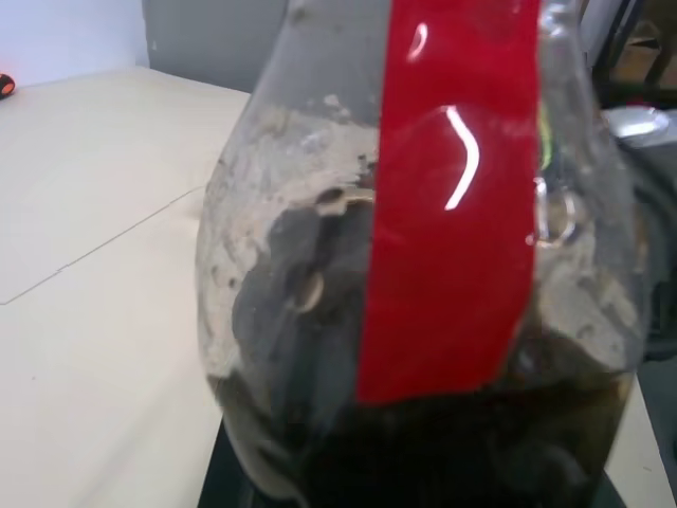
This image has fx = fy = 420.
Prompt: What is the distance between the spot at pixel (x=489, y=246) and the spot at pixel (x=120, y=449), measured point to point?
A. 3 inches
B. 5 inches
C. 8 inches
D. 13 inches
Response: C

Prompt: In this picture, how far from the camera is the spot at pixel (x=120, y=249)?
A. 13 inches
B. 23 inches
Response: A

Prompt: Give the depth of the spot at pixel (x=163, y=41) relative to the camera.
A. 33 inches
B. 59 inches
Response: A

Prompt: I want to know how far the spot at pixel (x=49, y=302) is from the camera.
A. 10 inches
B. 15 inches
Response: A

Prompt: I need to know: is the spot at pixel (x=489, y=246) over 5.4 inches from the camera?
A. Yes
B. No
Response: B

